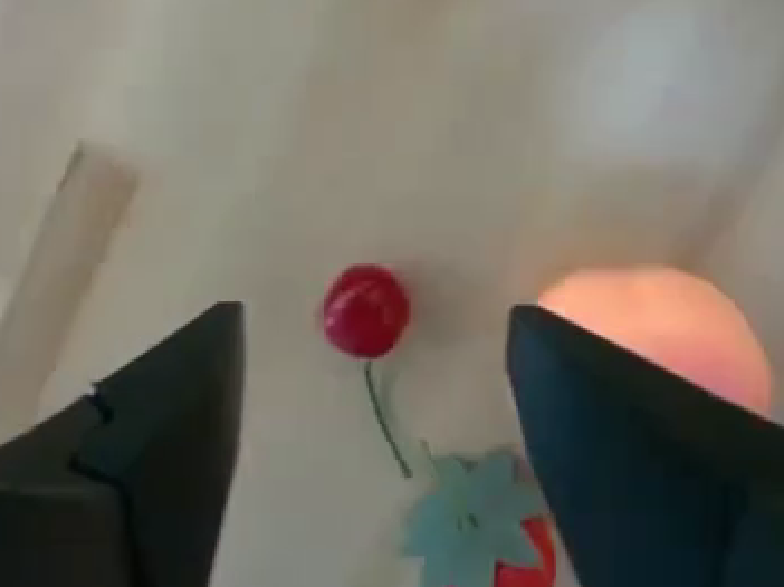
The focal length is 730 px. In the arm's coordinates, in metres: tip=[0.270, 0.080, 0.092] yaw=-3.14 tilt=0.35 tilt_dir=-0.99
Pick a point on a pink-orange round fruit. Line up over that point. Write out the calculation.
Pink-orange round fruit: pixel (660, 335)
Where the gripper would land: (416, 256)
Error right in the image ~ 0.055 m
Error up in the image ~ -0.012 m
Image right, in the arm's axes = (cos(yaw), sin(yaw)) = (cos(-3.14), sin(-3.14)) = (-1.000, -0.002)
Image up, in the arm's axes = (-sin(yaw), cos(yaw)) = (0.002, -1.000)
Move = error right * image right + error up * image up = 0.055 * (-1.000, -0.002) + (-0.012) * (0.002, -1.000) = (-0.055, 0.012) m
Goal = tip + move = (0.270, 0.080) + (-0.055, 0.012) = (0.215, 0.092) m
Distance to move = sqrt((-0.055)**2 + 0.012**2) = 0.056 m
Already lined up (within 0.02 m)? 0.056 >= 0.02, so no
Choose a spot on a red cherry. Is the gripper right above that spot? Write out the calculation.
Red cherry: pixel (365, 311)
Where the gripper would land: (416, 256)
Error right in the image ~ -0.012 m
Error up in the image ~ -0.012 m
Image right, in the arm's axes = (cos(yaw), sin(yaw)) = (cos(-3.14), sin(-3.14)) = (-1.000, -0.002)
Image up, in the arm's axes = (-sin(yaw), cos(yaw)) = (0.002, -1.000)
Move = error right * image right + error up * image up = -0.012 * (-1.000, -0.002) + (-0.012) * (0.002, -1.000) = (0.012, 0.012) m
Goal = tip + move = (0.270, 0.080) + (0.012, 0.012) = (0.282, 0.092) m
Distance to move = sqrt(0.012**2 + 0.012**2) = 0.017 m
Lined up (within 0.02 m)? 0.017 < 0.02, so yes
